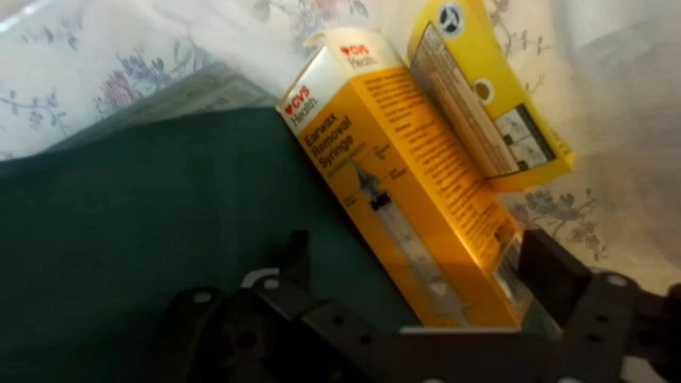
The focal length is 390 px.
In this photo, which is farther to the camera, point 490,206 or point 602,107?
point 602,107

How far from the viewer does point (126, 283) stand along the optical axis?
0.114m

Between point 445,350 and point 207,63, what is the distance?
29.0 cm

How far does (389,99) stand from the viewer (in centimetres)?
15.7

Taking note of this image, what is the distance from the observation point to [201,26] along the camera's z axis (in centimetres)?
30.4

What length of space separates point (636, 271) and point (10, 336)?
349 mm

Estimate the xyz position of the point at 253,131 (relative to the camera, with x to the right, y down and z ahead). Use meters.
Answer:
(-0.039, -0.027, 0.168)

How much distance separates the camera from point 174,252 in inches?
5.03

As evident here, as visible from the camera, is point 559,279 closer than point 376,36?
Yes

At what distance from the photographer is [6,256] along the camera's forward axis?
9.7 centimetres

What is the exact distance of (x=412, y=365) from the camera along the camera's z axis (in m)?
0.074

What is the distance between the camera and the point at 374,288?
0.167 m

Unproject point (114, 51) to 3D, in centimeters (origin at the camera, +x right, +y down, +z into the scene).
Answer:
(-18.3, -11.4, 31.2)

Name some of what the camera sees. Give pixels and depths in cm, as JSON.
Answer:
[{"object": "smaller bright yellow box", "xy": [484, 96], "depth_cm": 14.4}, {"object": "orange-yellow syringe box", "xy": [404, 201], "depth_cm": 15.2}, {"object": "dark green bag", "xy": [159, 201], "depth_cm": 13.1}]

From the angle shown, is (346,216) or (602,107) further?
(602,107)

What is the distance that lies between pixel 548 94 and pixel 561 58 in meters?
0.025

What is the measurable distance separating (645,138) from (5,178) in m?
0.338

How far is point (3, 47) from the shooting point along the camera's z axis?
0.316 metres
